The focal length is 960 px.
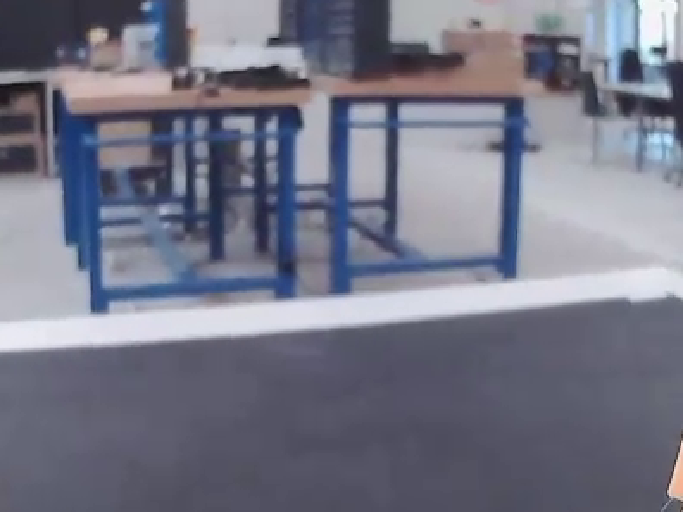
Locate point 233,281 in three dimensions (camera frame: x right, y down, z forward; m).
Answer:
(-0.389, 0.093, 3.439)

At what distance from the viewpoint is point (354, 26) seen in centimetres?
322.5

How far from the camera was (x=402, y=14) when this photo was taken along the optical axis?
12.036 ft

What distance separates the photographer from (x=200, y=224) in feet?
15.723

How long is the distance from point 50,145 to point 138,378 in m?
6.003

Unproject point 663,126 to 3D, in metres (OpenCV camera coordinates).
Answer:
(2.531, -1.017, 7.060)

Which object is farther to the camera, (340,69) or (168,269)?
(168,269)

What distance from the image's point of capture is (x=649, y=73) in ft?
25.269

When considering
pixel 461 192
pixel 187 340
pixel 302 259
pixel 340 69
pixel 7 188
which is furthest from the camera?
pixel 7 188

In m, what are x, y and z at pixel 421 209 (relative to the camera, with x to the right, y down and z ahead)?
(0.445, -0.258, 5.293)

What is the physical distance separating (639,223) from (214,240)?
253.5 centimetres

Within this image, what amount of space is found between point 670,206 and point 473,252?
2265 millimetres

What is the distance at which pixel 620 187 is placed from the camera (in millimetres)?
6520

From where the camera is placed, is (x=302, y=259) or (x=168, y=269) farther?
(x=302, y=259)

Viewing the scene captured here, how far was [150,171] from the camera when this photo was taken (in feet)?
17.003

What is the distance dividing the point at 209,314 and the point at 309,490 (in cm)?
47.0

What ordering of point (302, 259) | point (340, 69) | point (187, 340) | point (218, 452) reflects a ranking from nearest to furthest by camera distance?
1. point (218, 452)
2. point (187, 340)
3. point (340, 69)
4. point (302, 259)

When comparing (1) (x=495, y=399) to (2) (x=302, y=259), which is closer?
(1) (x=495, y=399)

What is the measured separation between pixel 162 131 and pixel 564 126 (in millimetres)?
4849

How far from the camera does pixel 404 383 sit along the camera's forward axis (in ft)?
2.961

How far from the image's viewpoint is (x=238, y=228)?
4856 mm

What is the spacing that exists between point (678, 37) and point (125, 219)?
17.735 ft

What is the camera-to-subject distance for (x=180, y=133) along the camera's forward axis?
12.453ft
